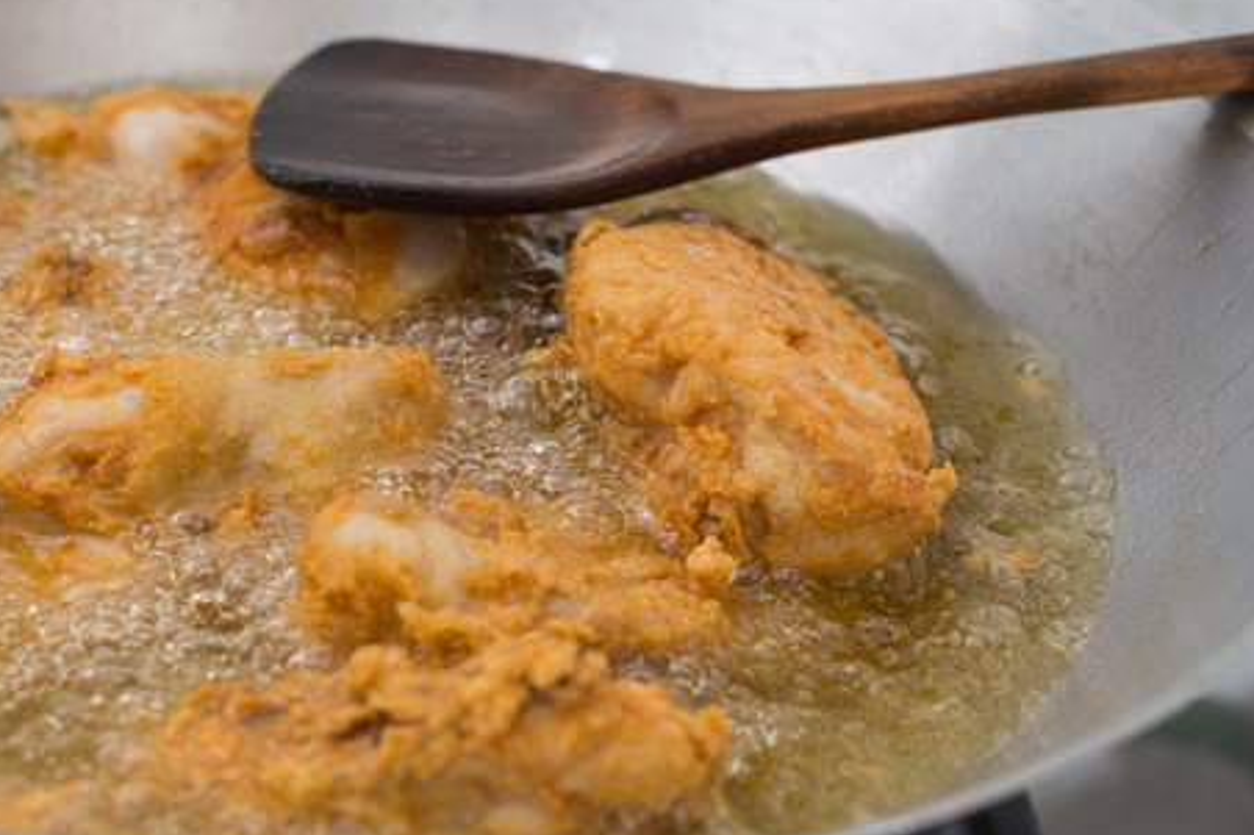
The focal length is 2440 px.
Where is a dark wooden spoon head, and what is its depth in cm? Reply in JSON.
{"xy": [456, 128], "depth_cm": 43.5}
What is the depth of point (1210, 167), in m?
0.417
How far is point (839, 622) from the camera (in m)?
0.367
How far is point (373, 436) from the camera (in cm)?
38.2
